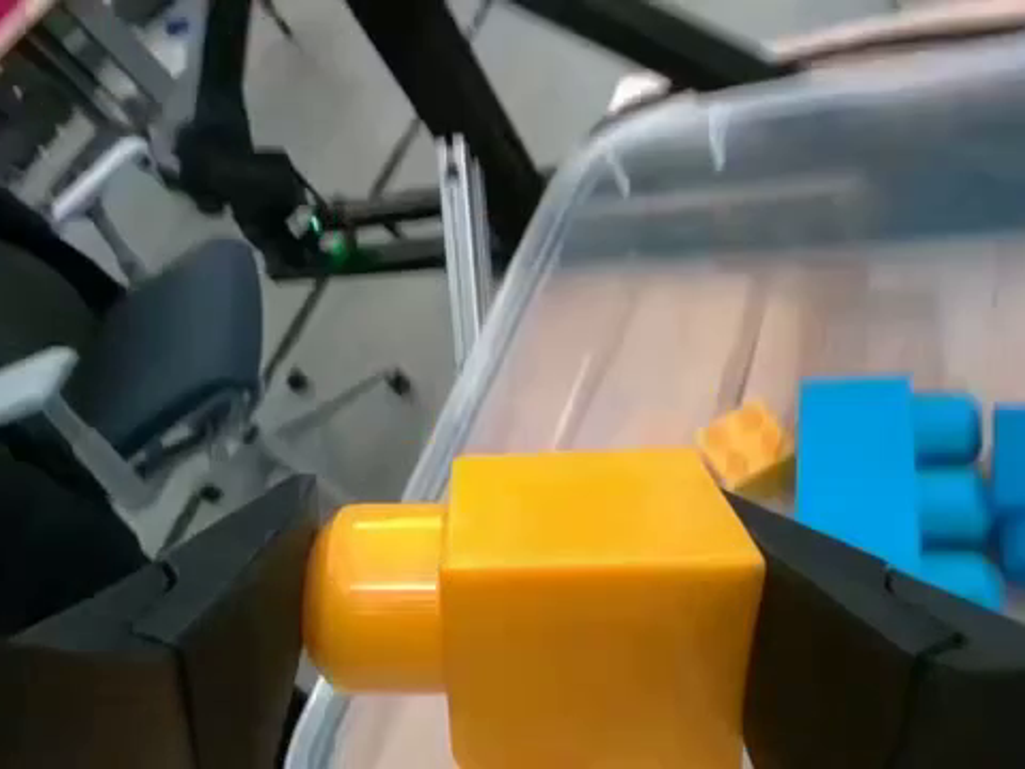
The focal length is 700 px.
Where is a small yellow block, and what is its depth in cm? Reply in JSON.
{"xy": [746, 441], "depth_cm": 29.3}
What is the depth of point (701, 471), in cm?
9.7
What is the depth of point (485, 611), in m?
0.084
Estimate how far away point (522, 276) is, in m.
0.236
